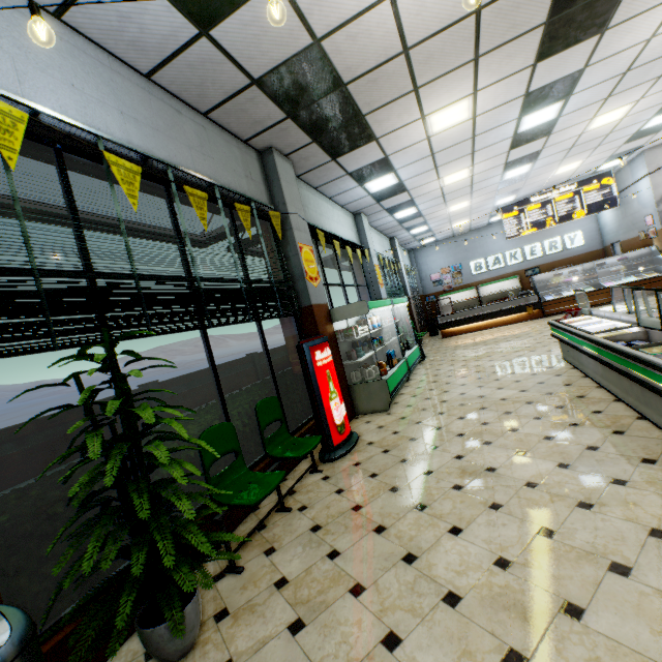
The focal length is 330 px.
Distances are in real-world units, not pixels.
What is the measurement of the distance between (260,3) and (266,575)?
17.0 ft

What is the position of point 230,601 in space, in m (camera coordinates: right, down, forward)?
(-0.75, 2.01, 2.46)

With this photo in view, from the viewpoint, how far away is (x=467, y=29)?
419 cm

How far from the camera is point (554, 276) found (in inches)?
527

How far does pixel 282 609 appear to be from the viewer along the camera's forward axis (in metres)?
2.26

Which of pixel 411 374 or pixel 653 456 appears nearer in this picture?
pixel 653 456

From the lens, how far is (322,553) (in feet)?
8.93

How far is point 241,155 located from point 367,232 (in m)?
6.01

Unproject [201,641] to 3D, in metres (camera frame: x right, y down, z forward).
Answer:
(-0.85, 2.04, 2.17)

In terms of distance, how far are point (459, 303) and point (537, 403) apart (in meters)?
15.4

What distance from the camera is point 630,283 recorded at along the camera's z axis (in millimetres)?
12070

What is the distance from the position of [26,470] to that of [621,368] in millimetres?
12436

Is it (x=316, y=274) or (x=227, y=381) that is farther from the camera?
(x=227, y=381)

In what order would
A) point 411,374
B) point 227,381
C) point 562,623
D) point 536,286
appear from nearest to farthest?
point 562,623 → point 411,374 → point 536,286 → point 227,381

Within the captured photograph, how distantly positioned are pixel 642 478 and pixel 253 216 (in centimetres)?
550

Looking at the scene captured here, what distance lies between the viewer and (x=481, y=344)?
34.9ft

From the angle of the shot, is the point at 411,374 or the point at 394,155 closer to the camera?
the point at 394,155

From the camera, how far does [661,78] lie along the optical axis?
6.71m

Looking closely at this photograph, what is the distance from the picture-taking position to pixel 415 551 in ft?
8.14

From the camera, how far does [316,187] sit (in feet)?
25.4

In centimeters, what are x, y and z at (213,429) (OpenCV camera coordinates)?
(-114, 96, 321)

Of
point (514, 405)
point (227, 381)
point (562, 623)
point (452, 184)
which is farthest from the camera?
point (227, 381)

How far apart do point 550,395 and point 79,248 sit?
5.89 m
